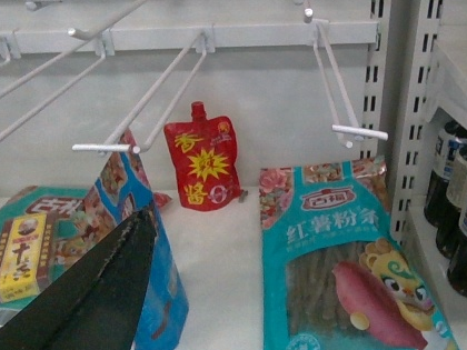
State the up/down offset of the teal packet at (353,317) from the gripper's pointing line in the gripper's own frame.
A. up by 0.329 meters B. down by 0.329 meters
B
Would the gripper still be short of the teal packet at (353,317) after advancing 0.1 meters in the direction it points?
A. Yes B. No
A
My fingers vs the teal packet at (353,317): how far apart, left to right?
A. left by 0.053 meters B. right by 0.053 meters
B
